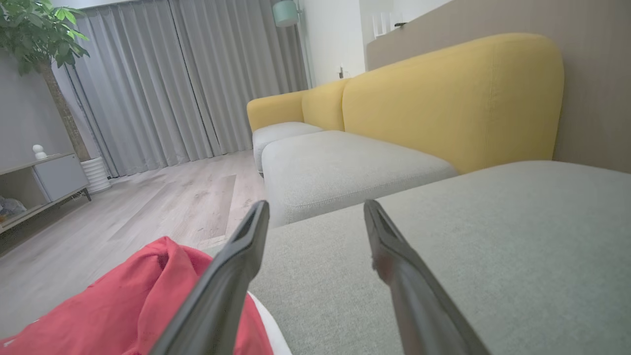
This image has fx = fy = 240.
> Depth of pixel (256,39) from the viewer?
3.21 m
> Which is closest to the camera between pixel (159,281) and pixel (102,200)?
pixel (159,281)
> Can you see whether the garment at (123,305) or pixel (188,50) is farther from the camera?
pixel (188,50)
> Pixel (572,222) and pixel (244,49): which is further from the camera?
pixel (244,49)
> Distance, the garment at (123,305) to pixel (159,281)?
0.03 m
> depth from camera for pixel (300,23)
3.13 m
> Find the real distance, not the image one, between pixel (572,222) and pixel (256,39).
3.74 m
